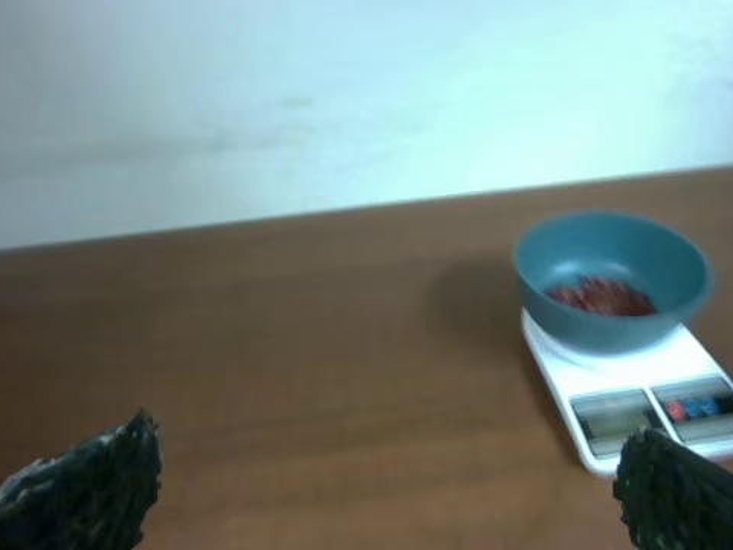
fingertip distance (the scale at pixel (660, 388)): 0.41 m
